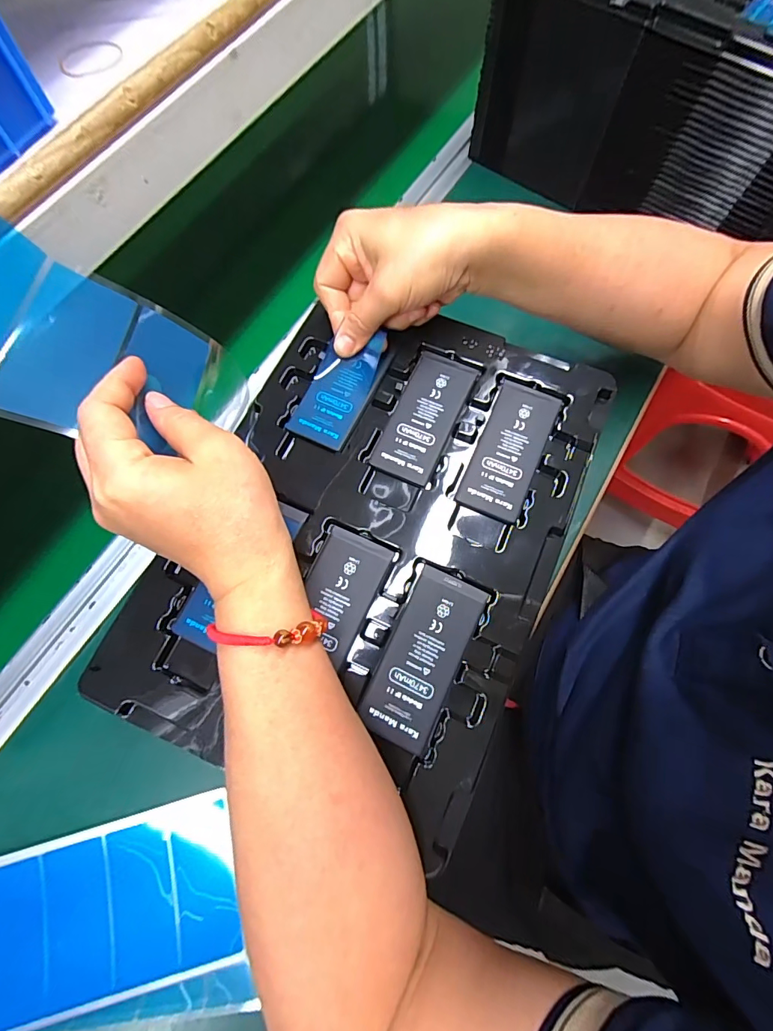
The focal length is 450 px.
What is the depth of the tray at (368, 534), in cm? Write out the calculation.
Edges: (441, 316), (209, 763)
True size ≈ 32.7 cm
Size in the image = √((441 - 209)² + (763 - 316)²) = 504 px
Depth = focal length · true size / size in the image = 450 · 32.7 / 504 = 29.2 cm
